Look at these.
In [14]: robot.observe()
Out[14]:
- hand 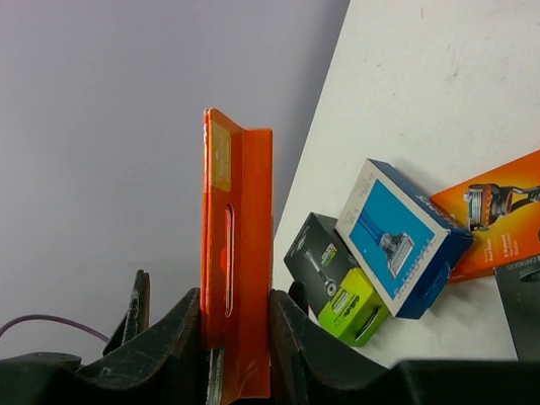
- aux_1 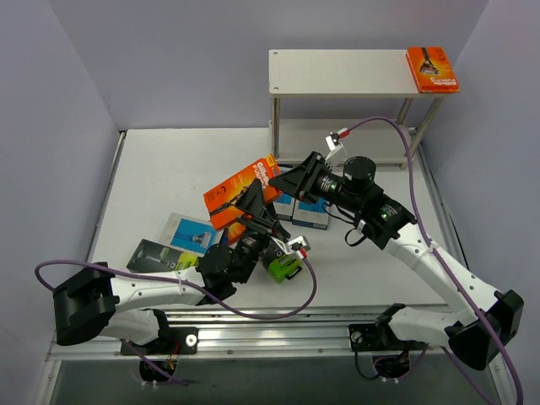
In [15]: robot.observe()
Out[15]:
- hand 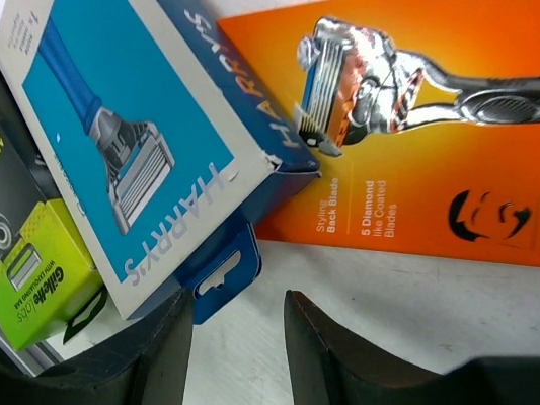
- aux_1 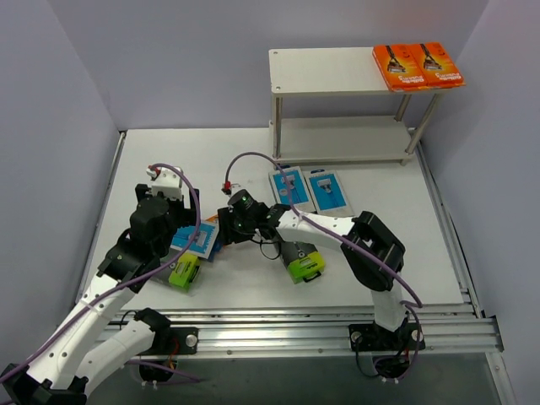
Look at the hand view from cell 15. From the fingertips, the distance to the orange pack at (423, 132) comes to 9.3 cm.
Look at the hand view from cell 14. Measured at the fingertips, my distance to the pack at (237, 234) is 2.4 cm.
